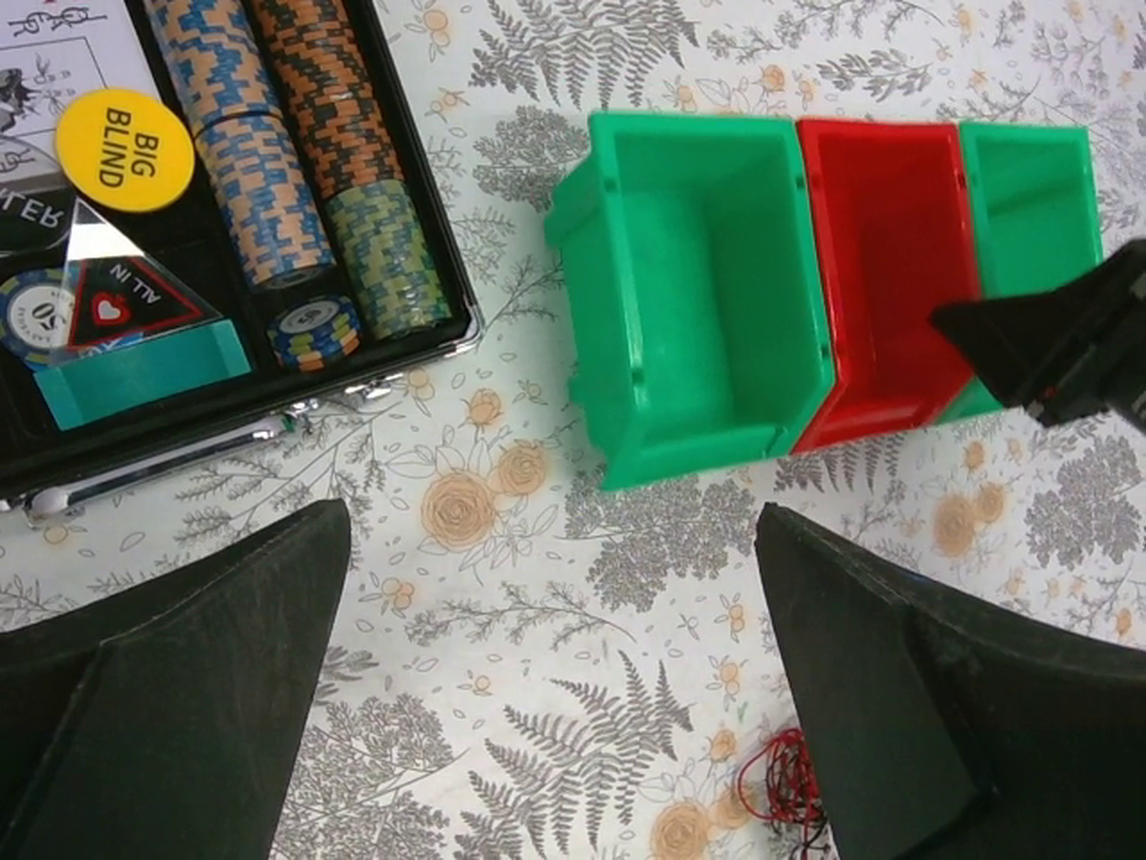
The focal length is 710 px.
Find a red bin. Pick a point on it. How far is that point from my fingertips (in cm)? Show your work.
Where the fingertips would meet: at (552, 521), depth ≈ 14.9 cm
Red bin: at (885, 180), depth ≈ 43.8 cm
Ahead = object depth - fingertip depth = 43.8 - 14.9 = 28.9 cm
Right of the fingertips ≈ 20.7 cm
Down from the fingertips ≈ -17.9 cm
Total distance = √(ahead² + right² + down²) = √(28.9² + 20.7² + (-17.9)²) = 39.8 cm
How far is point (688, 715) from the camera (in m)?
0.418
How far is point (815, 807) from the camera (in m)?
0.446
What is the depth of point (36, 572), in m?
0.300
